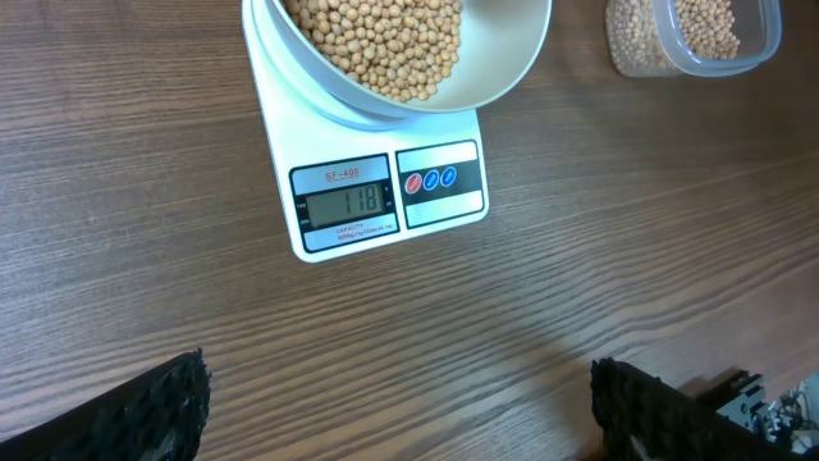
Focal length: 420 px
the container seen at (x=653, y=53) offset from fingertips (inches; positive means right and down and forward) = [8.3, -2.1, 12.7]
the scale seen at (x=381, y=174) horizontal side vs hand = left
